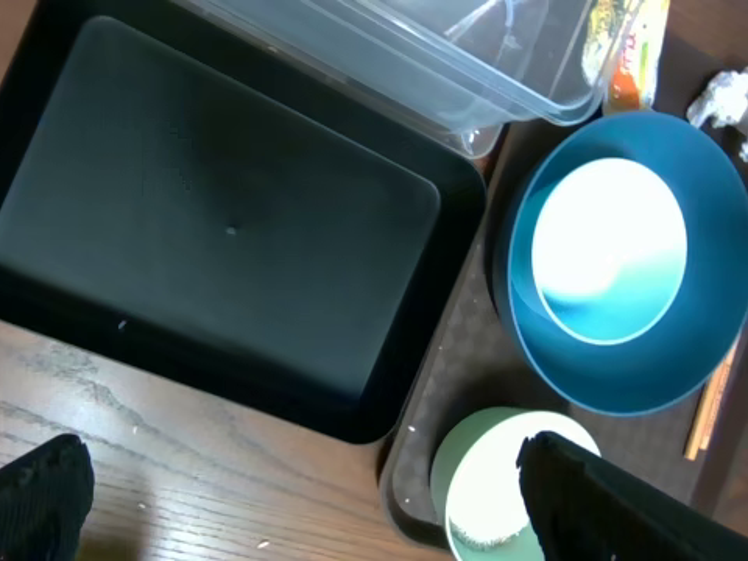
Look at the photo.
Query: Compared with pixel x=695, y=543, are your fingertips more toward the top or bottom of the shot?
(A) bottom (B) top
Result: B
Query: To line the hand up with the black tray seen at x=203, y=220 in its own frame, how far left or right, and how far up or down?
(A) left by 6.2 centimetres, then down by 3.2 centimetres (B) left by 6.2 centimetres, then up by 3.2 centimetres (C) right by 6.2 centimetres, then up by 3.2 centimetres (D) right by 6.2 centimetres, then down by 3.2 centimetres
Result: A
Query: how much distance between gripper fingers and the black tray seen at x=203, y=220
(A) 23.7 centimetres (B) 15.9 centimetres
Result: A
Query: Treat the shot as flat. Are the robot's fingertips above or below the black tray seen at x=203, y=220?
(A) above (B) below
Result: B
